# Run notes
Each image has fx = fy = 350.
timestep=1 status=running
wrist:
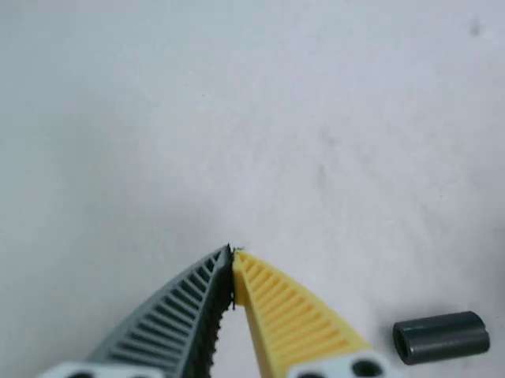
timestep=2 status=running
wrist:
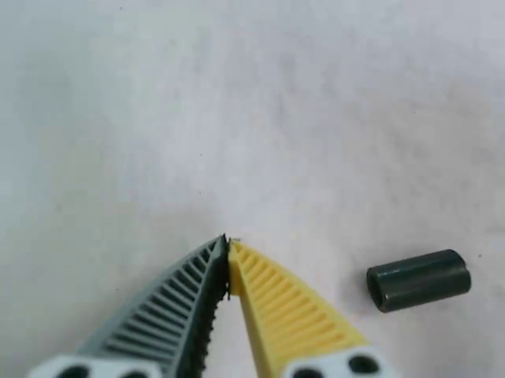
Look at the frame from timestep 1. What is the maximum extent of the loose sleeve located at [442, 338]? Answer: Roughly 4.1cm at its longest.
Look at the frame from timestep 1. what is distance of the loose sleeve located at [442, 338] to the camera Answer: It's 16.0cm away.
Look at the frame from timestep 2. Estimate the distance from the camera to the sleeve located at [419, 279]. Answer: 13.5cm or so.
